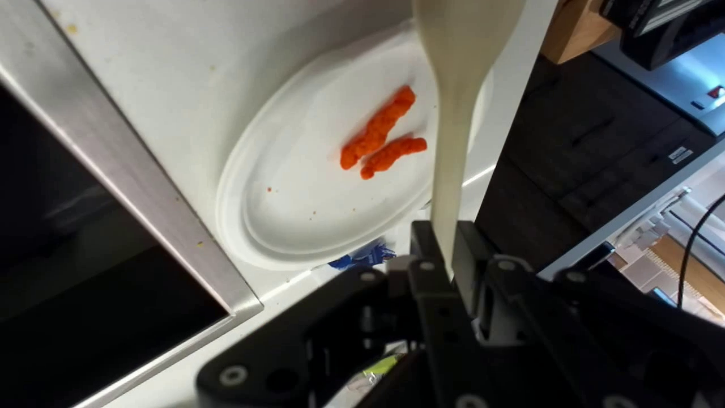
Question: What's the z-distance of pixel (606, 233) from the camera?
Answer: 139.3cm, roughly.

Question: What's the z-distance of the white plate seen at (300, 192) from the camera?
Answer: 20.1cm, roughly.

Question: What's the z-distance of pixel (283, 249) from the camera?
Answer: 21.3cm, roughly.

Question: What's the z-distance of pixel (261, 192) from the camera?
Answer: 18.1cm, roughly.

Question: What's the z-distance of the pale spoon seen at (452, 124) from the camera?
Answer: 14.8cm, roughly.

